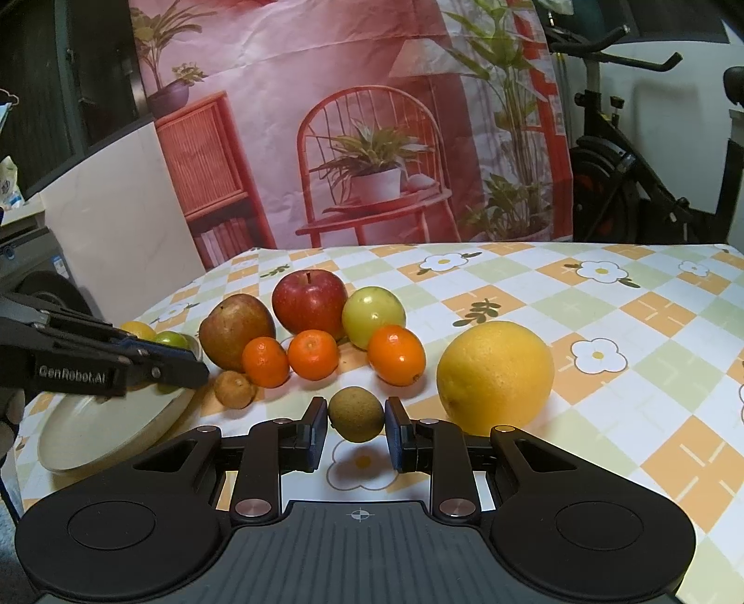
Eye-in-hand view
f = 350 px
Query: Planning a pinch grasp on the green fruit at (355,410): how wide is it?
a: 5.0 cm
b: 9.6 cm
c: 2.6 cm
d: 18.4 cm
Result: c
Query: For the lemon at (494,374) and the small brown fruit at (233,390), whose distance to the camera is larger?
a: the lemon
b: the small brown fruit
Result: b
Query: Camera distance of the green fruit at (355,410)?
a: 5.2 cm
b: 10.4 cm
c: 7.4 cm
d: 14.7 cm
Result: d
